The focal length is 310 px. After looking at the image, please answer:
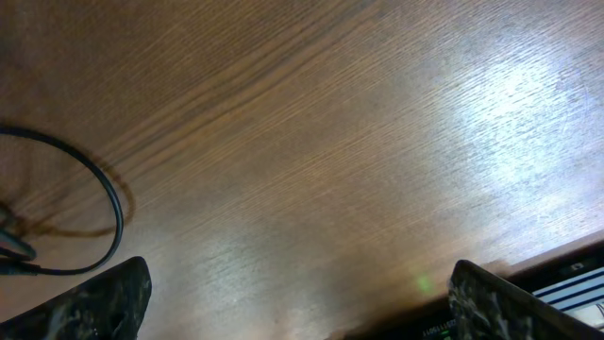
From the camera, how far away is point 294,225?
29.2 cm

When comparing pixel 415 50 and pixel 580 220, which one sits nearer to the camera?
pixel 415 50

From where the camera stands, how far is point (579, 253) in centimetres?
31.6

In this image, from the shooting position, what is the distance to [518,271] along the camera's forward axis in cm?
33.0

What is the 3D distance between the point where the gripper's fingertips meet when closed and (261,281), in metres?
0.26

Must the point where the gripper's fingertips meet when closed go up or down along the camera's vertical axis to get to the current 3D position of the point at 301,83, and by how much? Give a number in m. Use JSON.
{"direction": "up", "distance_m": 0.098}

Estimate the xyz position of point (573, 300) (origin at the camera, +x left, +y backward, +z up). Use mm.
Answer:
(-291, -323, -140)

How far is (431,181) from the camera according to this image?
10.62 inches

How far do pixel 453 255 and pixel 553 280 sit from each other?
108 millimetres

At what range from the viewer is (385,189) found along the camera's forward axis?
0.896ft

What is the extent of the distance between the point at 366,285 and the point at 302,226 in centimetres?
11.1

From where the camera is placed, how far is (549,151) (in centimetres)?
25.7

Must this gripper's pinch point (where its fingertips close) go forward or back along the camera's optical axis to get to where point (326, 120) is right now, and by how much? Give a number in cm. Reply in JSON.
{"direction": "forward", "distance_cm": 14.5}

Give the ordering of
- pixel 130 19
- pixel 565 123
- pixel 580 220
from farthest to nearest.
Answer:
1. pixel 580 220
2. pixel 565 123
3. pixel 130 19

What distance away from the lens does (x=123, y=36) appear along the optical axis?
0.681ft

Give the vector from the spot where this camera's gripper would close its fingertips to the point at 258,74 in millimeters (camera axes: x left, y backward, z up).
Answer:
(30, -127, 103)

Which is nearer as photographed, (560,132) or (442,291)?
(560,132)

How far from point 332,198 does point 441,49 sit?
0.478 feet

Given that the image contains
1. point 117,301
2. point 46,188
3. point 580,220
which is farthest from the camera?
point 580,220

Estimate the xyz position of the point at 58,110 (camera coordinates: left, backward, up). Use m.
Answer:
(0.184, -0.232, 0.045)

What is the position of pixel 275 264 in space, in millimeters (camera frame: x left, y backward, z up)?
(25, -318, -100)

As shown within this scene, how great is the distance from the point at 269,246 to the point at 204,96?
0.517 feet

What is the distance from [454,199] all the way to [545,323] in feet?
0.79

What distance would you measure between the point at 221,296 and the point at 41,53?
0.27m

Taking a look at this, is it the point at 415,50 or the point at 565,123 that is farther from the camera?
the point at 565,123

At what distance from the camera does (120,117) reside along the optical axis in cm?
23.6

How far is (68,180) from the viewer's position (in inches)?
10.37
